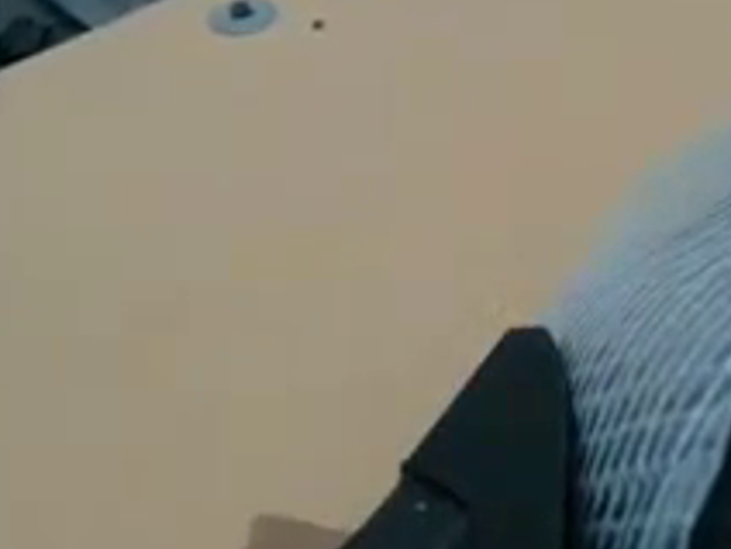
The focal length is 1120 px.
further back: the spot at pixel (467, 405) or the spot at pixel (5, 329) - The spot at pixel (5, 329).
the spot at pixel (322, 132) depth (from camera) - 106 cm.
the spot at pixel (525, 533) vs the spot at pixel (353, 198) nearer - The spot at pixel (525, 533).
